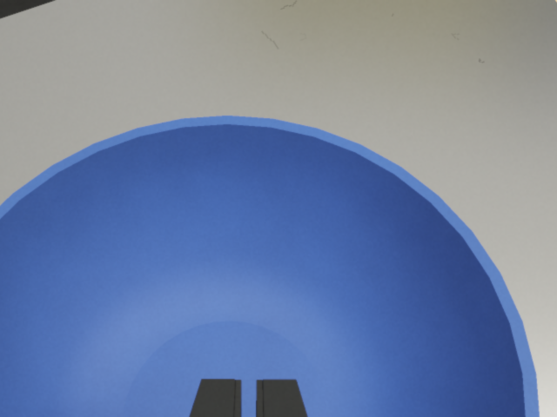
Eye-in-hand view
What distance is there between pixel (255, 347) and the bowl @ (219, 287)? Round it.

About 2 cm

What's the z-distance of the bowl @ (219, 287) from the camera? Round it.

About 22 cm

Between pixel (298, 139) and pixel (246, 74), which is at greater depth?

Pixel (246, 74)

